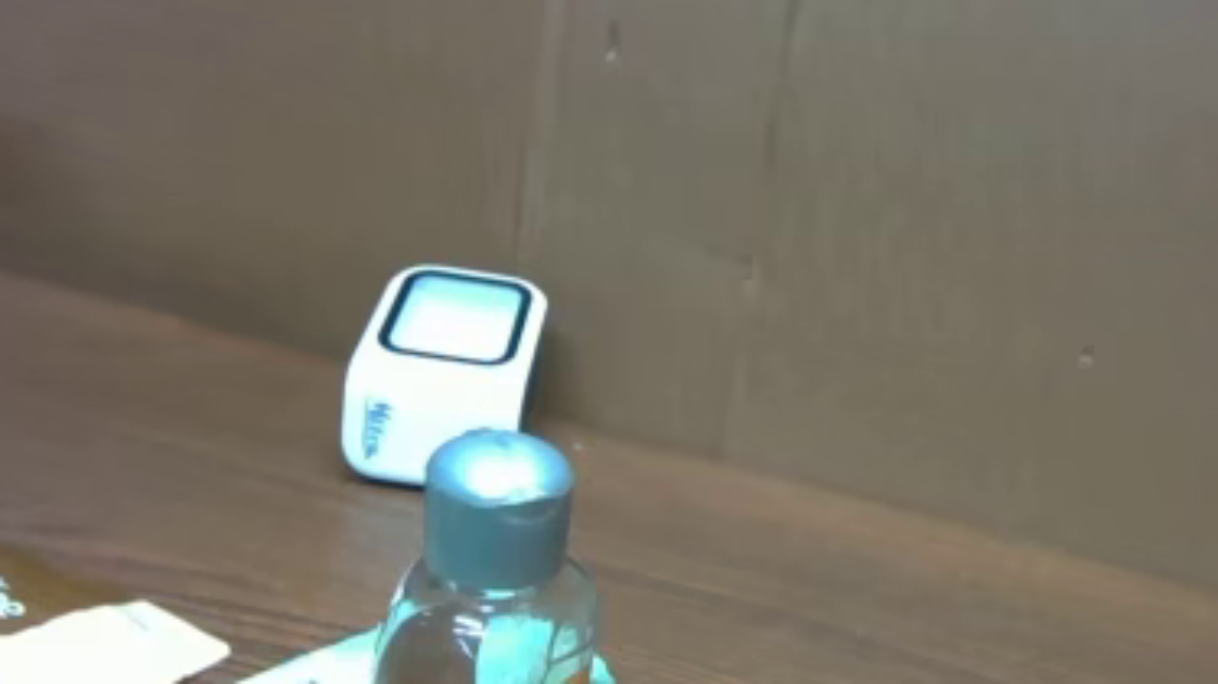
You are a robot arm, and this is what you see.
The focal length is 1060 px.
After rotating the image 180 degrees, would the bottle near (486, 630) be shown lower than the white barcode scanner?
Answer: No
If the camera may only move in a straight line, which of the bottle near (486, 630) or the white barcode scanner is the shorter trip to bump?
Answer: The bottle
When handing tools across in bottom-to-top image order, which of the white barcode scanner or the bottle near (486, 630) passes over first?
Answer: The bottle
